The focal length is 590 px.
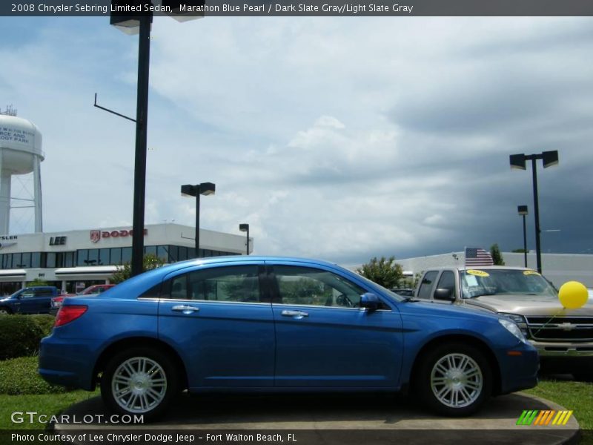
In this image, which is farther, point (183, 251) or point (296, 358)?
point (183, 251)

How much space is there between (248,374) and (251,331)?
406 mm

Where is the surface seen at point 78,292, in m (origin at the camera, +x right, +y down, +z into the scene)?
(-16.96, 5.46, 46.16)

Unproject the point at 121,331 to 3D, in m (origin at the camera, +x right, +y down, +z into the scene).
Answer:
(-1.66, 1.03, 5.63)

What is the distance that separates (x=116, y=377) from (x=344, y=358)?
219 centimetres

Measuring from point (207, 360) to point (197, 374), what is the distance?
0.16 meters

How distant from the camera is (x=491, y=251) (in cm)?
4119

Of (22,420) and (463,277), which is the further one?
(463,277)

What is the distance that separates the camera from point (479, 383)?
5.85 m

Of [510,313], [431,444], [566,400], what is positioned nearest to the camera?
[431,444]

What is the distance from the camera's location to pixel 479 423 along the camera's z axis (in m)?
5.59

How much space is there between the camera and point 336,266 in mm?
6270

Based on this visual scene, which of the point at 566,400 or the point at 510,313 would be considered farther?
the point at 510,313

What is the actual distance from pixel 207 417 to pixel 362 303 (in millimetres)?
1882

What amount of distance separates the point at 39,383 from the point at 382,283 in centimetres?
2704

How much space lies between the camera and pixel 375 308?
19.3 feet

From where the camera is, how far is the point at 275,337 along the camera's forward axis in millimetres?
5734

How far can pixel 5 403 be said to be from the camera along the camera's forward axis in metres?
6.87

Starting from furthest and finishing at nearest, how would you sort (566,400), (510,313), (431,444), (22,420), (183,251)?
(183,251)
(510,313)
(566,400)
(22,420)
(431,444)

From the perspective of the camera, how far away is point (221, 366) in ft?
18.7

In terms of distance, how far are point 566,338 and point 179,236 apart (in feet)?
144

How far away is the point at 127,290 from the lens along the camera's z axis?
19.4 ft

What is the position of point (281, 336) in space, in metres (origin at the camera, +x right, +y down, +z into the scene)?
(-0.15, 1.10, 5.74)
